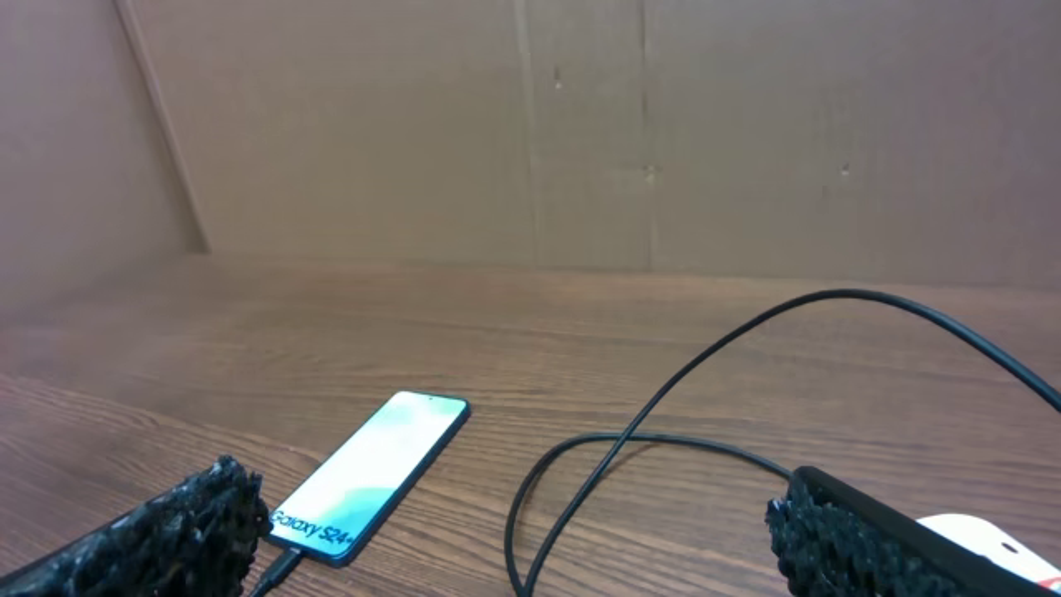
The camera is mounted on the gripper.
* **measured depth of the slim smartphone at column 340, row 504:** 35cm
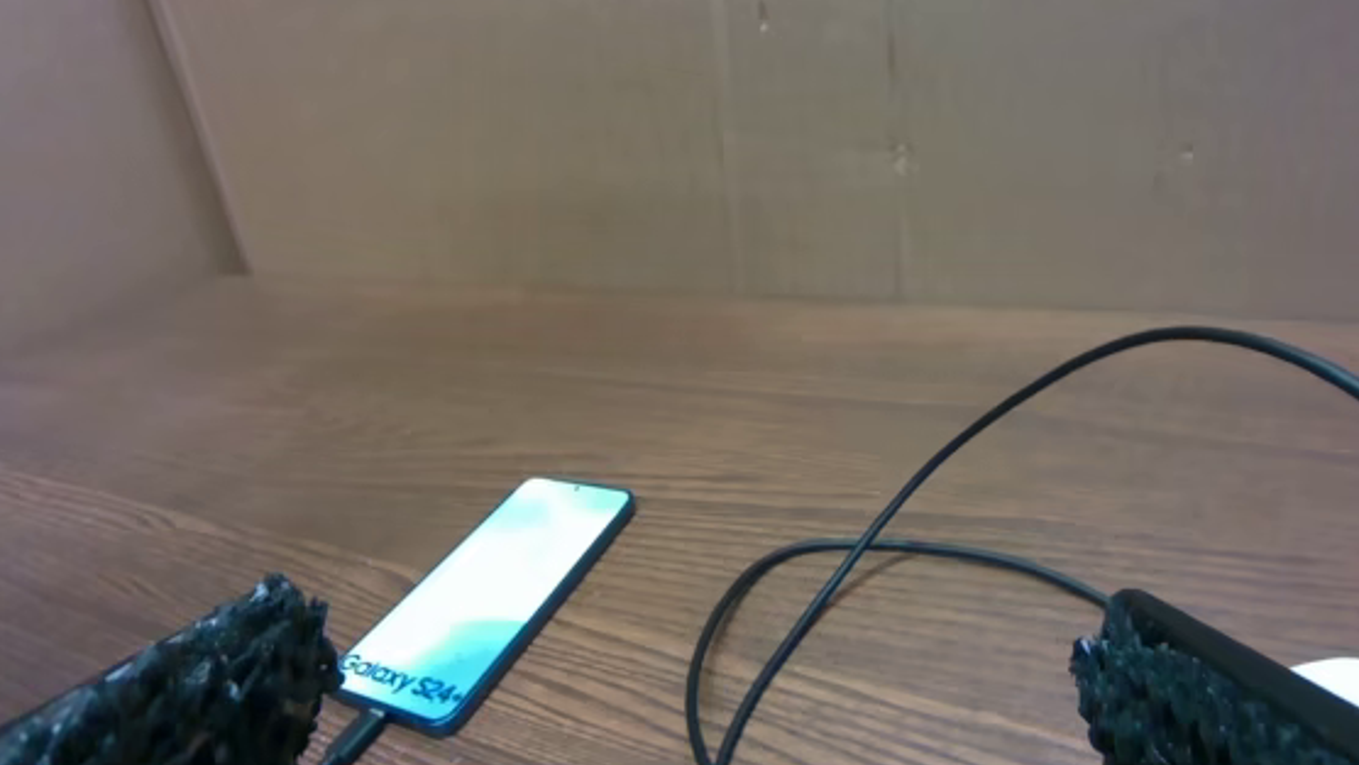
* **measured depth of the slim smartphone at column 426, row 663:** 34cm
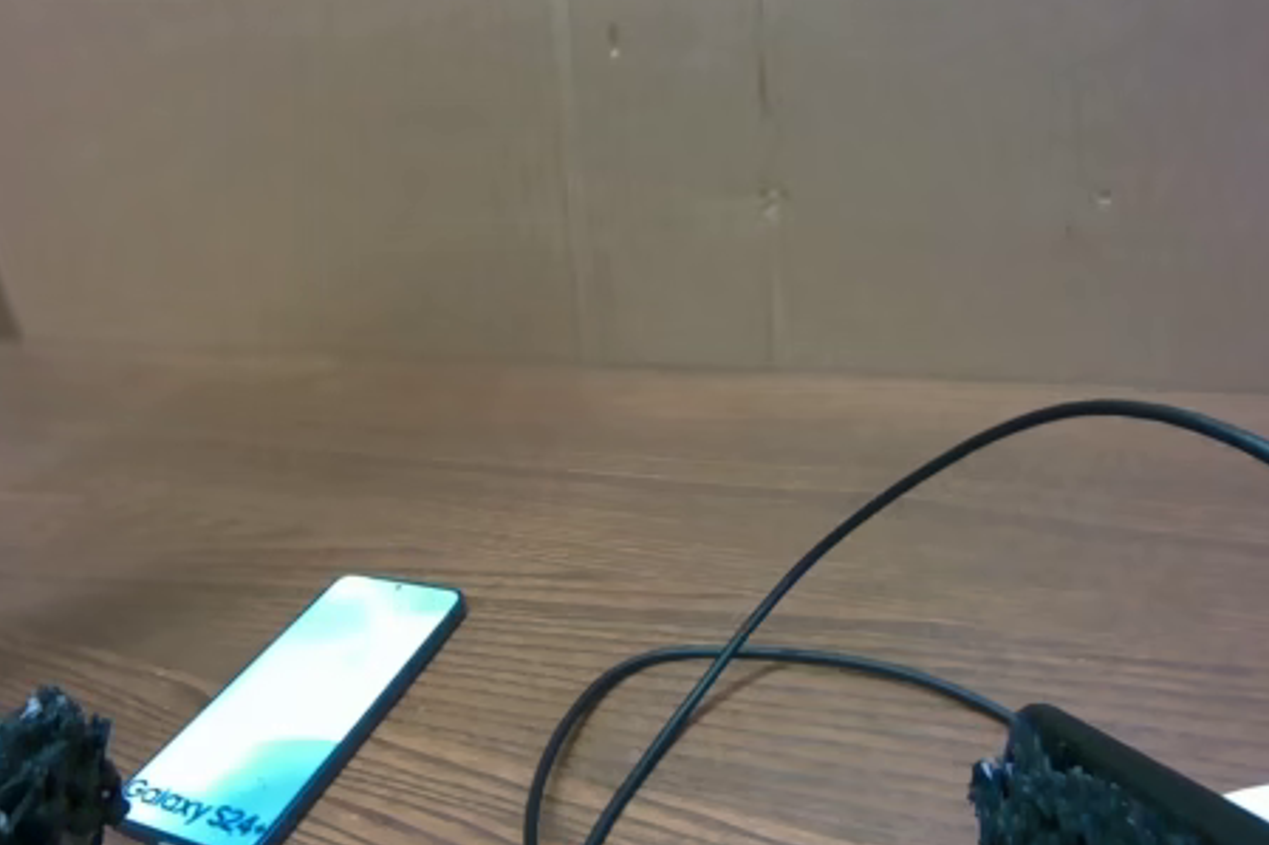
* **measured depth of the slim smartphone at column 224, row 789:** 34cm
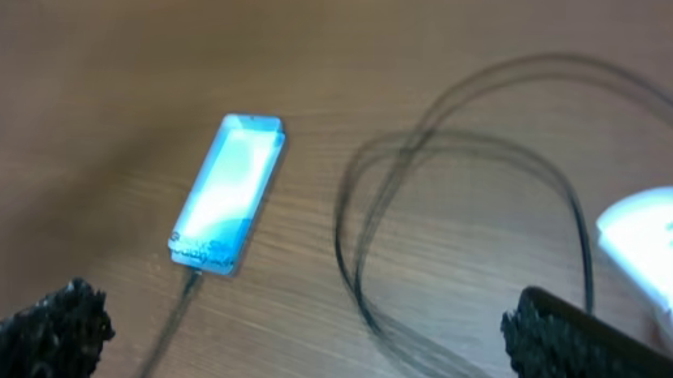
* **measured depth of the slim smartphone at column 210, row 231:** 40cm
